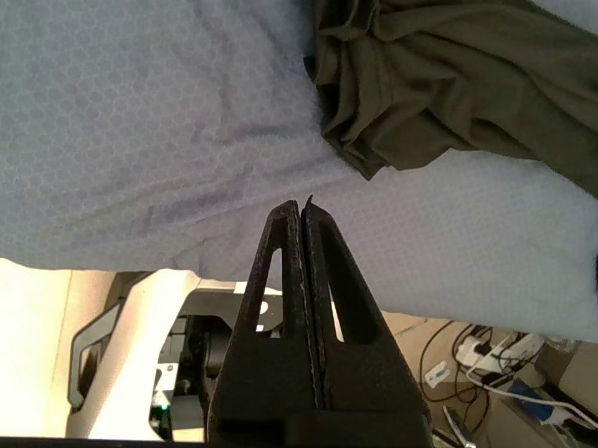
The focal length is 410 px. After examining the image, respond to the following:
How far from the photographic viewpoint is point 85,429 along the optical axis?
679 millimetres

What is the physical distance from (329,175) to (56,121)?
0.168 m

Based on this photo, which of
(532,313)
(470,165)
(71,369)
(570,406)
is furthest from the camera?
(570,406)

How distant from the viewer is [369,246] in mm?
331

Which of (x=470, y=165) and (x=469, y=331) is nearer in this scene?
(x=470, y=165)

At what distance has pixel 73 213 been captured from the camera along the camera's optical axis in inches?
9.43

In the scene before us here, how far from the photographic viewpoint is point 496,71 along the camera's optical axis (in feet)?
0.885

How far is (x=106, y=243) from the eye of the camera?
262 mm

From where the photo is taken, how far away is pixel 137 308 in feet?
2.119

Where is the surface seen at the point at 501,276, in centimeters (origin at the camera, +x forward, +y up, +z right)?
(40.3, -5.1, 19.2)

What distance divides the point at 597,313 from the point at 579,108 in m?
0.297

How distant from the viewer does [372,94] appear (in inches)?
9.22

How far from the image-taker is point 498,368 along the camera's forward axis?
146.6cm

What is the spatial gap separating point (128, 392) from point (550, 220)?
66.2 centimetres

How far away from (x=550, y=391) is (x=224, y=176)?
1.598 meters

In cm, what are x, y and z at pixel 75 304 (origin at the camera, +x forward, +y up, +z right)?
(81.3, -17.1, -47.3)

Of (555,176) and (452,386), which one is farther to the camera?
(452,386)

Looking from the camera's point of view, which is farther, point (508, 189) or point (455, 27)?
point (508, 189)

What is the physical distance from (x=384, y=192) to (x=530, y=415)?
58.74 inches

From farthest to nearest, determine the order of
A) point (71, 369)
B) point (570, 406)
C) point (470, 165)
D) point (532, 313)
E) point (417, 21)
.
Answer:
1. point (570, 406)
2. point (71, 369)
3. point (532, 313)
4. point (470, 165)
5. point (417, 21)

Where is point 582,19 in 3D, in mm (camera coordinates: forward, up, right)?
(307, 146, 201)

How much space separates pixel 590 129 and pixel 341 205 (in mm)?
206

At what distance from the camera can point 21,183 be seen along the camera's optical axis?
0.730 feet
